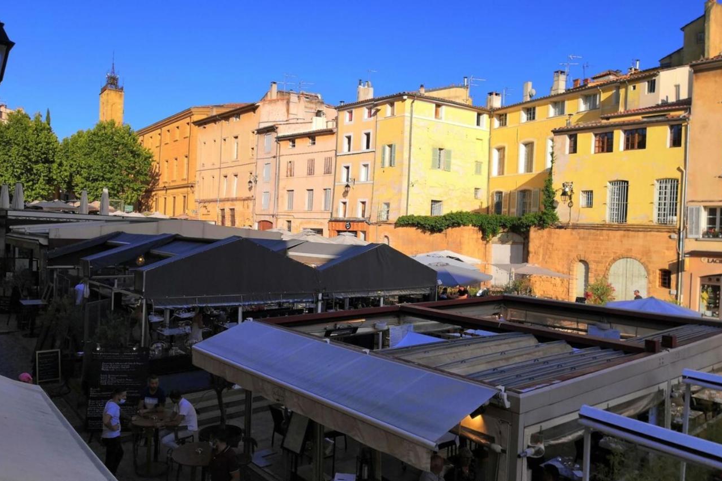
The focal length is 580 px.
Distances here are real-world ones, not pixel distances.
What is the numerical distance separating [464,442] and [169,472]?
12.4 feet

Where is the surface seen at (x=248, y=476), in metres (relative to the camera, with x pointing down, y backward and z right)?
(2.81, -6.96, -1.34)

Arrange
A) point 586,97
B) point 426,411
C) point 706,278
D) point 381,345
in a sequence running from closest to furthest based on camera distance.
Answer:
point 426,411, point 381,345, point 706,278, point 586,97

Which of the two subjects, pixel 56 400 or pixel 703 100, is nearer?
pixel 56 400

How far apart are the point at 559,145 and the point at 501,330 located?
22.3 m

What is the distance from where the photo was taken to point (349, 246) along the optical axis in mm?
13633

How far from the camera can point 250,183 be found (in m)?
44.4

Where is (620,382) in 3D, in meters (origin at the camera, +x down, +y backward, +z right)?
(1.20, -4.94, 2.20)

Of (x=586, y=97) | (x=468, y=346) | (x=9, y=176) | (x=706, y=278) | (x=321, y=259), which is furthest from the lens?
(x=9, y=176)

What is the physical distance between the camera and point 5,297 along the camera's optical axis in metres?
17.4

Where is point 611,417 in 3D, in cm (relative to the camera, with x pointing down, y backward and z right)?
(126, -414, 178)

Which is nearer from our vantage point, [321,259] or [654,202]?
[321,259]

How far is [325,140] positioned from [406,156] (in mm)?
7361

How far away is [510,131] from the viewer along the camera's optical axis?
35743 mm

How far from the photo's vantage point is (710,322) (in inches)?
310

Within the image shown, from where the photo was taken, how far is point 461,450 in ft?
18.4

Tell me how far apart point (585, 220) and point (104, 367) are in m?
22.5

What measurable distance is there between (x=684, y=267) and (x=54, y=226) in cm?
2164

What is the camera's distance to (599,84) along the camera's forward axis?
100 ft

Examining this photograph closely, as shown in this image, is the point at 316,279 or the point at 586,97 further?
the point at 586,97

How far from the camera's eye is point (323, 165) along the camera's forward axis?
38.7 m

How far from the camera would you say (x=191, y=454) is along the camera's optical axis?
6.48m

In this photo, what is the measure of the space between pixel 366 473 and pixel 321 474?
0.53 m
